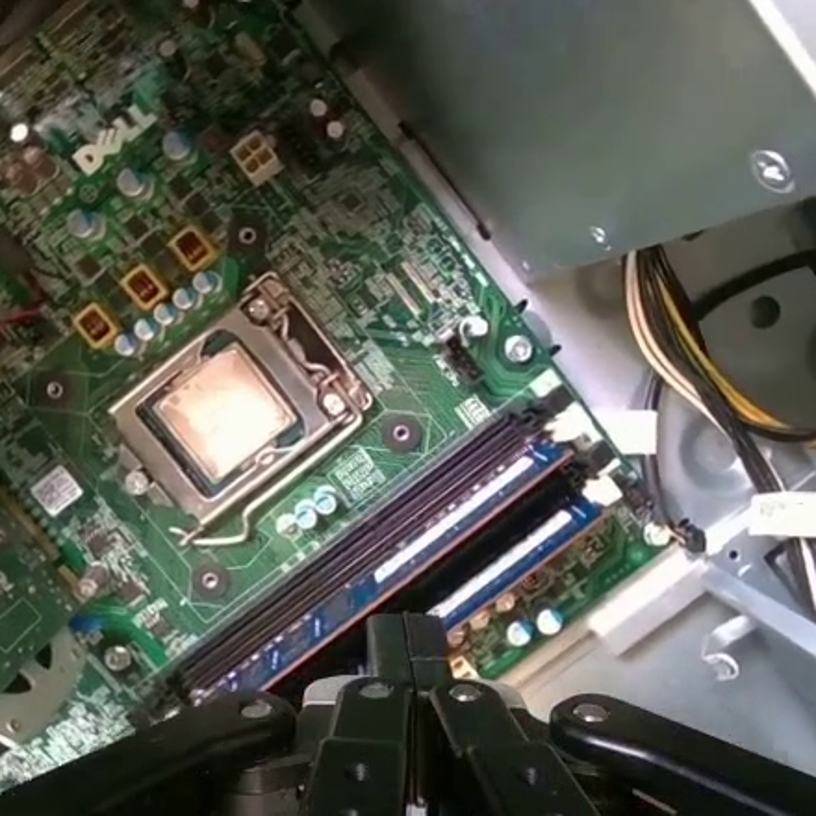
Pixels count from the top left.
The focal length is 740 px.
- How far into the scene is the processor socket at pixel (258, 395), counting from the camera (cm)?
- Approx. 21.7 cm.
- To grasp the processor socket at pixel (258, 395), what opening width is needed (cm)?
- Approx. 6.8 cm.
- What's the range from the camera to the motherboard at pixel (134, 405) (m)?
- Approx. 0.219 m.
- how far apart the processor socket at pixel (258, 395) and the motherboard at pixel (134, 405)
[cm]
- Approx. 3.7 cm.
